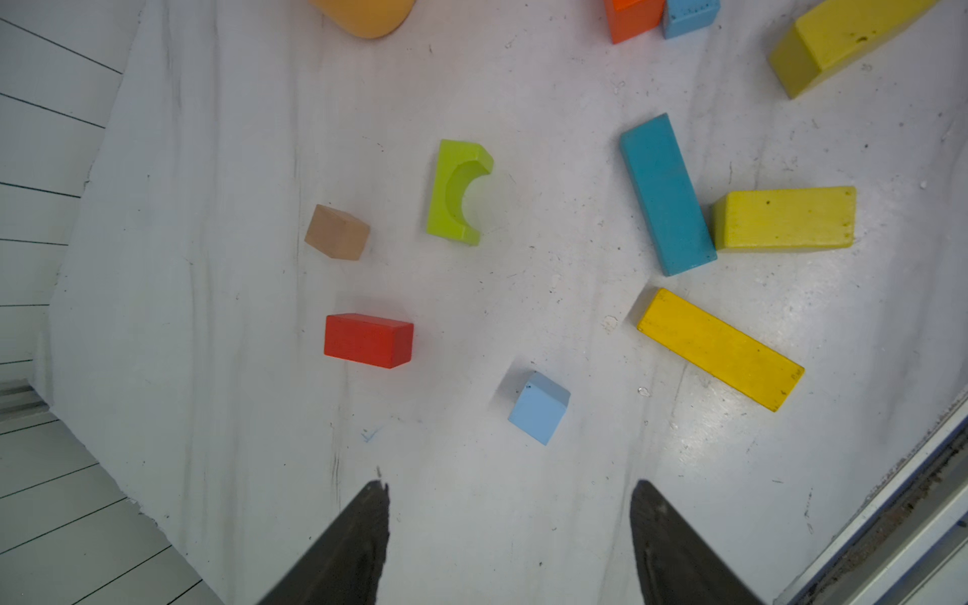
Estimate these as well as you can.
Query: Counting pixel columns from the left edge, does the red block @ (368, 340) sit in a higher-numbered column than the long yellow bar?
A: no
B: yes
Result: A: no
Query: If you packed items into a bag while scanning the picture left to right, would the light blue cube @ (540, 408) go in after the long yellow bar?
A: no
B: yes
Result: A: no
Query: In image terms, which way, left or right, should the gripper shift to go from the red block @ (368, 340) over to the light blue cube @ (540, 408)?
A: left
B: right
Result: B: right
